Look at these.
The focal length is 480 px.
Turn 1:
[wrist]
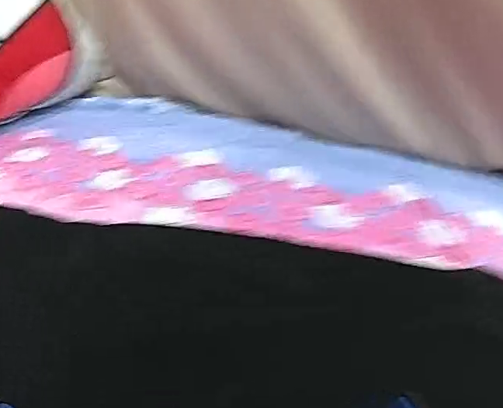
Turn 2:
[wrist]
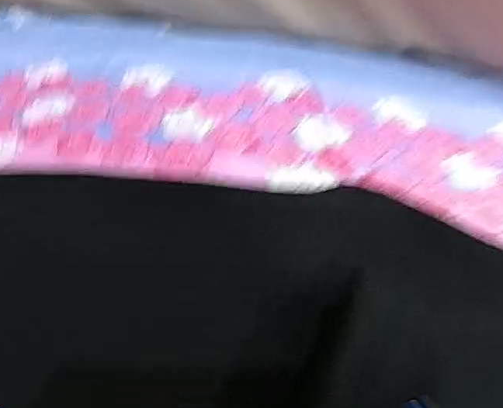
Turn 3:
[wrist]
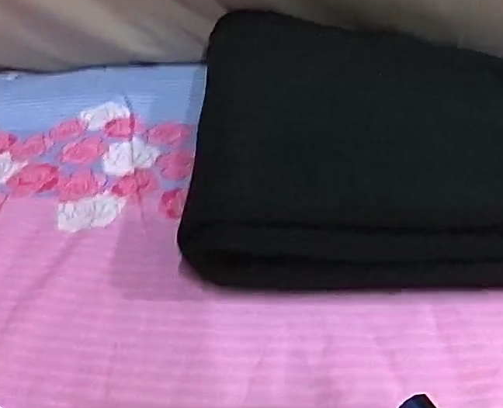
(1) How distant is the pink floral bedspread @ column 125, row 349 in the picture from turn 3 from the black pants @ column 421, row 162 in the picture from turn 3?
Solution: The distance is about 17.8 centimetres.
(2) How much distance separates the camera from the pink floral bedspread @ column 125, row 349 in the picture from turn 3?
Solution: 20.5 centimetres or so.
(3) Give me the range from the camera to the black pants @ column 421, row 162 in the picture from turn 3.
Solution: 24.5 centimetres or so.
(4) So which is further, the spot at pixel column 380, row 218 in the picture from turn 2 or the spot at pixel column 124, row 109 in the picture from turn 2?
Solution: The spot at pixel column 124, row 109 in the picture from turn 2, it's more distant.
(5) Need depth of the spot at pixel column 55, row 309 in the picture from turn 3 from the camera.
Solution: Roughly 22.3 centimetres.
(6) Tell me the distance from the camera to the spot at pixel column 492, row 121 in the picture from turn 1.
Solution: Around 43.0 centimetres.
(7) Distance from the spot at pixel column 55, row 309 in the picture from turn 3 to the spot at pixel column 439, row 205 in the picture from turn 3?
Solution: Around 20.1 centimetres.
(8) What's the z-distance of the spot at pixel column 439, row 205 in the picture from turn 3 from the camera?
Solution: It's 22.9 centimetres away.
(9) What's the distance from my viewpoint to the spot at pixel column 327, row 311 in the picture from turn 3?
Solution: Somewhere near 21.0 centimetres.
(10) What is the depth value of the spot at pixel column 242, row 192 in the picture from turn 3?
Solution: The camera is 23.3 centimetres from the spot at pixel column 242, row 192 in the picture from turn 3.
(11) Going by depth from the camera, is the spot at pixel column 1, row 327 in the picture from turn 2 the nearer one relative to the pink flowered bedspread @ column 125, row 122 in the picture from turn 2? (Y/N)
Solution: Y.
